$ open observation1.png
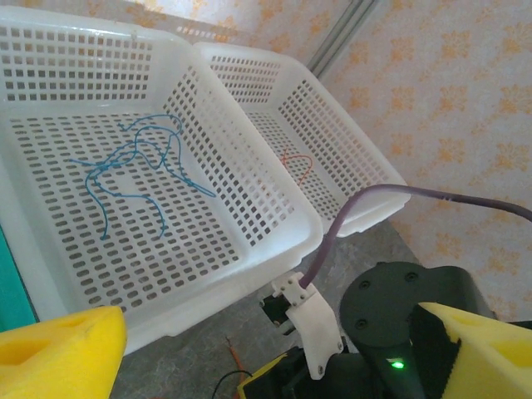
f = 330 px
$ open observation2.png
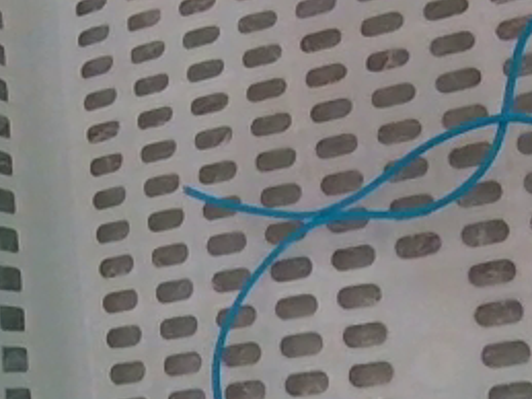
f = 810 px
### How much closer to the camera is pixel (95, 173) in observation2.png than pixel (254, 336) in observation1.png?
137 mm

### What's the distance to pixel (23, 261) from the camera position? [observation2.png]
approximately 209 mm

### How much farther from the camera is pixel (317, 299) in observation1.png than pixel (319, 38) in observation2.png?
49 mm

